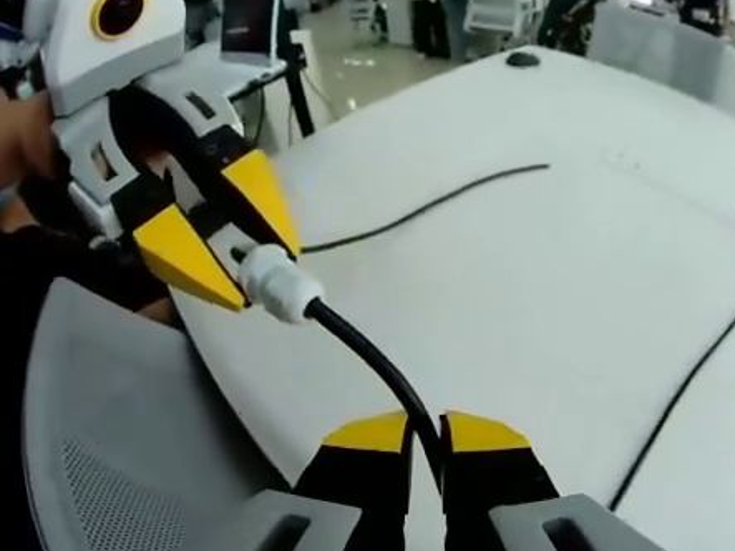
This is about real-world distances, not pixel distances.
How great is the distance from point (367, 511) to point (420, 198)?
0.411 m

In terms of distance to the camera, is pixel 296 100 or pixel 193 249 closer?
pixel 193 249

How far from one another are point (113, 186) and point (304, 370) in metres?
0.233

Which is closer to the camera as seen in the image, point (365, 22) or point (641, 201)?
point (641, 201)

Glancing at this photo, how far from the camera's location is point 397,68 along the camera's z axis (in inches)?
121.83

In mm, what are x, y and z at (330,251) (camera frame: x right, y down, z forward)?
(-42, -27, 401)

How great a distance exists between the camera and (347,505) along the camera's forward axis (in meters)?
0.059

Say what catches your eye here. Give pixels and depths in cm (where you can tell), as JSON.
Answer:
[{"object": "cable", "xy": [374, 362]}, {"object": "gland", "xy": [277, 284], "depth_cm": 11.3}]

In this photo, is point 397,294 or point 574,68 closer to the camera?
point 397,294

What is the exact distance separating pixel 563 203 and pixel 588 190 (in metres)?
0.055

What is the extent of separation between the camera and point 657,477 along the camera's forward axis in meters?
0.169

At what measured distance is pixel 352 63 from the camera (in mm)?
3444

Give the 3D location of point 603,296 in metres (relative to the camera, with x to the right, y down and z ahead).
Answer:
(0.229, 0.025, 0.290)

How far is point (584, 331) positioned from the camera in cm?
27.2

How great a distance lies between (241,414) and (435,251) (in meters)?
0.257

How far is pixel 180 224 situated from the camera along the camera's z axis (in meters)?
0.118

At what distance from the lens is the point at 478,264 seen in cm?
34.9

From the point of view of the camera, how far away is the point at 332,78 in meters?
3.191
